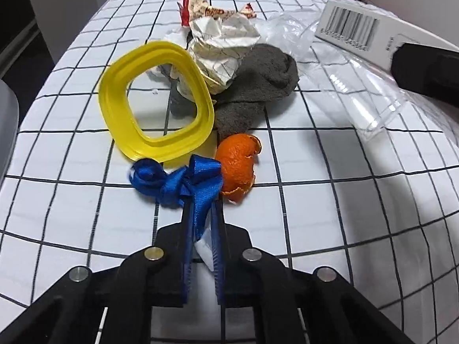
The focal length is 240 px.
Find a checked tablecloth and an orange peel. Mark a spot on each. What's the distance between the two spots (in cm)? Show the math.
Checked tablecloth: at (321, 237), depth ≈ 12.8 cm
Orange peel: at (238, 162), depth ≈ 13.5 cm
Offset in the image plane ≈ 7.0 cm
Depth offset = 13.5 - 12.8 = 0.7 cm
Total distance = √(offset in the image plane² + depth offset²) = √(7.0² + 0.7²) = 7.0 cm
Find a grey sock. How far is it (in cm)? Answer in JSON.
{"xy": [257, 87], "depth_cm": 16.5}
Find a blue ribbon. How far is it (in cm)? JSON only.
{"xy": [178, 182], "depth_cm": 13.0}
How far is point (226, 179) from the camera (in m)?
0.14
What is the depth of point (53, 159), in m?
0.16
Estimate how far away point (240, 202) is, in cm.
14.5
